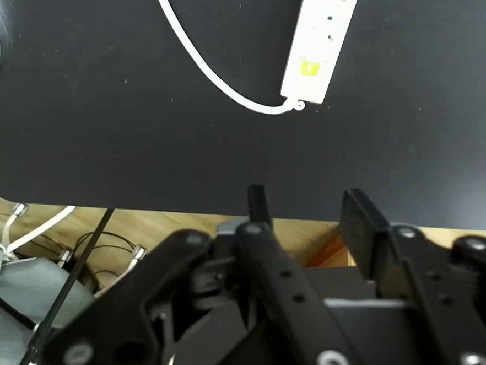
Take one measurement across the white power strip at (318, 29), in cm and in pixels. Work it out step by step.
True size ≈ 5.2 cm
Edges: (297, 23), (343, 38)
Size in the image = √((343 - 297)² + (38 - 23)²) = 48 px
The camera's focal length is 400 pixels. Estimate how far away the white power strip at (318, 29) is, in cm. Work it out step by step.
Depth = focal length × true size / size in the image = 400 × 5.2 / 48 = 43.3 cm
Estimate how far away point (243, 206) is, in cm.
65.6
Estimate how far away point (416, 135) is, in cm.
50.9
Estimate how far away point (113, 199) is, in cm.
70.6
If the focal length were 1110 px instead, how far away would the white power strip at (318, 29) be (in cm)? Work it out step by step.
Depth = focal length × true size / size in the image = 1110 × 5.2 / 48 = 120.2 cm
